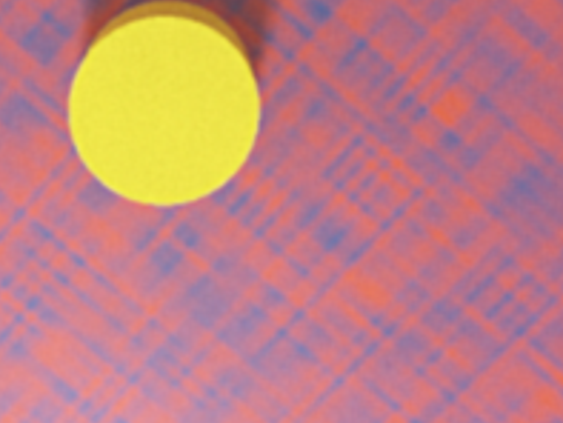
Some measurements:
Input: For this image, is the spot at (310, 412) less than 27 cm away from the camera?
Options: Yes | No
Output: No
Input: How much distance separates the camera from the cylinder at pixel (164, 104)?
Options: 71.1 cm | 38.7 cm
Output: 38.7 cm
Input: i need the depth for the spot at (115, 235)
Options: 12.2 cm | 43.3 cm | 22.9 cm | 81.6 cm
Output: 43.3 cm
